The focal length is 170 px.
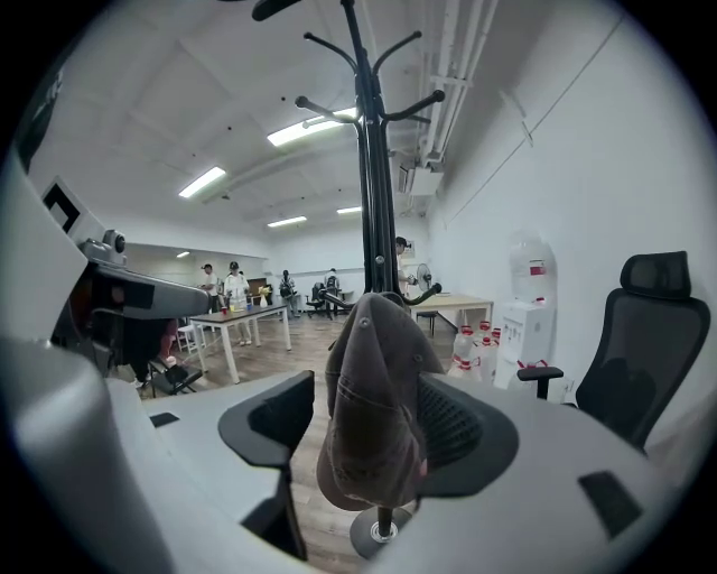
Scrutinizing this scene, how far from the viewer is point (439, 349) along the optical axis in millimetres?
2584

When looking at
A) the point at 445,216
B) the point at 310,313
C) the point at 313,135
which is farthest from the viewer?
the point at 310,313

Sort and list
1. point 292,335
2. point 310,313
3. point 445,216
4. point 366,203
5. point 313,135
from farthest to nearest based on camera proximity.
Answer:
point 310,313
point 292,335
point 445,216
point 313,135
point 366,203

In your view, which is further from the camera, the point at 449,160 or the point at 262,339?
the point at 262,339

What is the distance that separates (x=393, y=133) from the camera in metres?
2.244

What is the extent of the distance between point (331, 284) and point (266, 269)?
9.550ft

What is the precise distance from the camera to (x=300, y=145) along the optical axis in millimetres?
2455

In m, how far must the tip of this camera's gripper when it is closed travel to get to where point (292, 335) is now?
4.225

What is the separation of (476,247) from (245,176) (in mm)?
4891

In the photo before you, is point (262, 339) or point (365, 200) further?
point (262, 339)

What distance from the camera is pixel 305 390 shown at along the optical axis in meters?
0.076

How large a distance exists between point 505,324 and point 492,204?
143.4cm

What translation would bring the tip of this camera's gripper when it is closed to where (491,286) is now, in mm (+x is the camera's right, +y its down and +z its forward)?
(1645, -110, 1762)

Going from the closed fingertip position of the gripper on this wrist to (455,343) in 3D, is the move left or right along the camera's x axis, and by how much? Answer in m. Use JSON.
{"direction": "right", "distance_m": 1.053}

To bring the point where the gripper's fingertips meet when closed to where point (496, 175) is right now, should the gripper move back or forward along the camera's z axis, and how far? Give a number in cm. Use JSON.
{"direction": "forward", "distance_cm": 126.5}

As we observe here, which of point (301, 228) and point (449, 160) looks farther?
point (301, 228)

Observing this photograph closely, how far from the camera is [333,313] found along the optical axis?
231.95 inches

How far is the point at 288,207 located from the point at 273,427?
6.026m

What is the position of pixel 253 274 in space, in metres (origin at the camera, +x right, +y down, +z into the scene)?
(-4.136, -0.636, 5.780)

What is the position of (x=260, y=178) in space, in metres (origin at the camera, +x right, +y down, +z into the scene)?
(-2.333, -2.556, 3.113)

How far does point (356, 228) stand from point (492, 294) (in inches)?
186.78

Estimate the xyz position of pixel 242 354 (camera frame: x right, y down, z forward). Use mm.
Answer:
(-2304, 1225, 2744)

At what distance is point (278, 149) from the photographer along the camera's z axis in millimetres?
2475

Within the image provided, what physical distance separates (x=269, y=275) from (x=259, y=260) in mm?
709

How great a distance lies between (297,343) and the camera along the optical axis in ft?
11.105

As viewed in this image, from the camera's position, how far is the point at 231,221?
4.608 meters

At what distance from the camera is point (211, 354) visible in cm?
259.0
